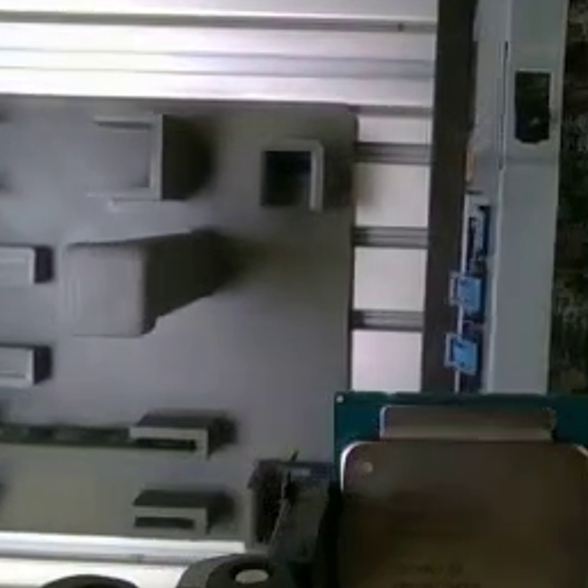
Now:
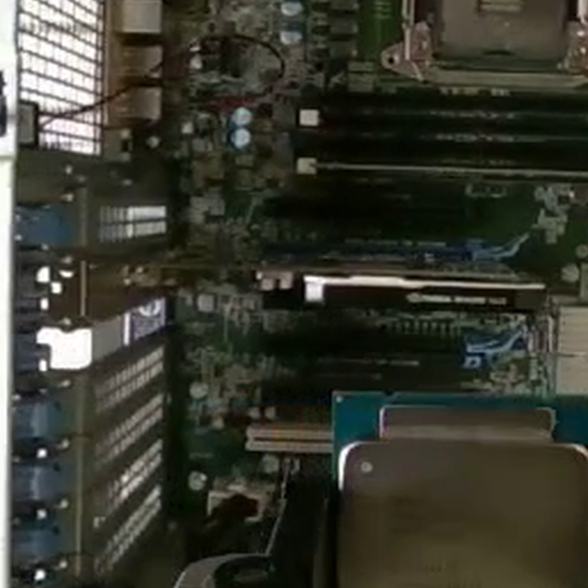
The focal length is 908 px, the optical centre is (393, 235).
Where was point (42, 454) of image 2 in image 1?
hidden
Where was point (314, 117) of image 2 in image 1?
out of view
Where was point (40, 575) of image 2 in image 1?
hidden
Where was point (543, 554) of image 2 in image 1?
moved
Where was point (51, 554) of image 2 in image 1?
hidden
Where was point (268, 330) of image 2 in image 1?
out of view
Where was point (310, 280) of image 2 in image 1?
out of view
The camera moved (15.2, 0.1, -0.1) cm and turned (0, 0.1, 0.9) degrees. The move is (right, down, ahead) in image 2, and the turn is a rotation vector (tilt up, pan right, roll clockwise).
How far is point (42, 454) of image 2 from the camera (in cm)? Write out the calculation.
Match in image 1: hidden, so can't triangulate
Depth: about 28.7 cm
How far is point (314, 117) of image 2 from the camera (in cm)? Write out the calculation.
Match in image 1: out of view, so can't triangulate
Depth: about 38.4 cm
